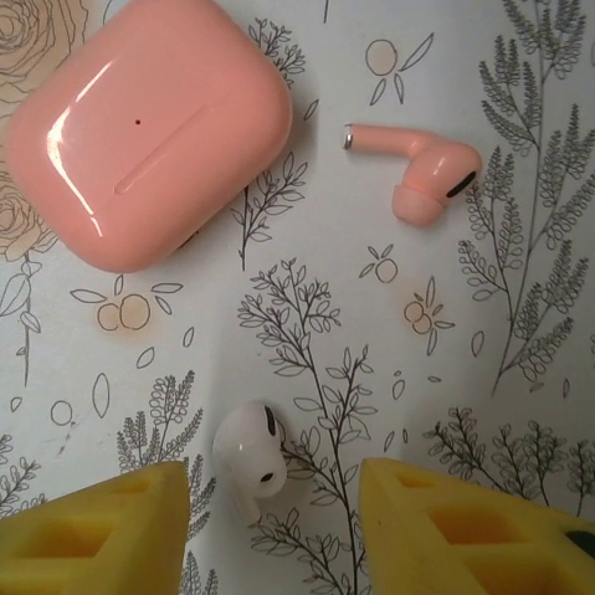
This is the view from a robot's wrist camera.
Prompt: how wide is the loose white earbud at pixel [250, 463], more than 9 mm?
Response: yes

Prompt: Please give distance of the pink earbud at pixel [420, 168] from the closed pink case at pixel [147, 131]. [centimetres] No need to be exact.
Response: about 6 cm

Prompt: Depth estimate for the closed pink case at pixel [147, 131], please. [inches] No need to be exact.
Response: about 4 in

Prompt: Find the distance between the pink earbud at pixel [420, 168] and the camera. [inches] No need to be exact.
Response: about 4 in

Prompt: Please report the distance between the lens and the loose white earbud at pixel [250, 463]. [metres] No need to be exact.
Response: about 0.12 m

